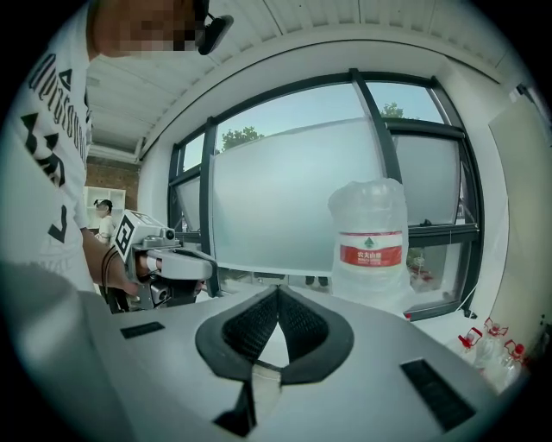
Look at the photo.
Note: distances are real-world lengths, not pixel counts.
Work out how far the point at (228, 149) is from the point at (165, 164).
Approximately 1.26 metres
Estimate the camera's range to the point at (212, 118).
Approximately 1.32 metres
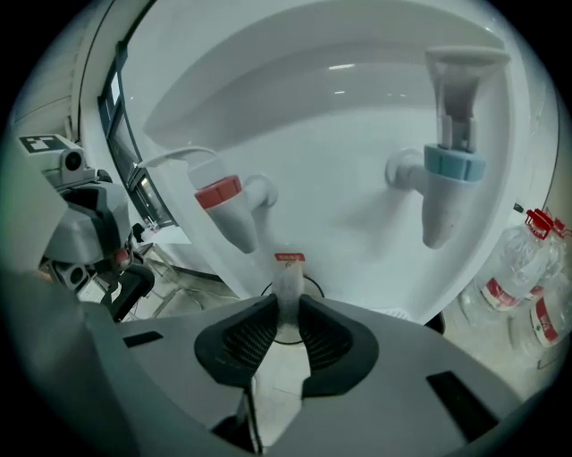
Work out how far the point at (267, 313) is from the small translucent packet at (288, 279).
Approximately 0.03 metres
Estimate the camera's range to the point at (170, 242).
Approximately 0.94 metres
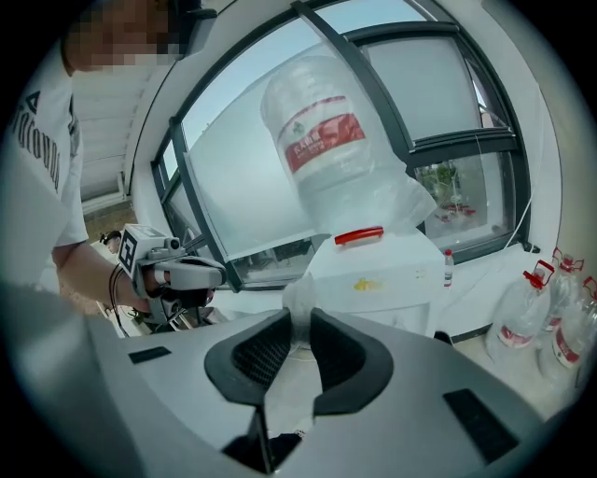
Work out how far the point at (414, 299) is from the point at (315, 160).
Approximately 0.34 metres
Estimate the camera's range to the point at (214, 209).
Approximately 1.26 metres
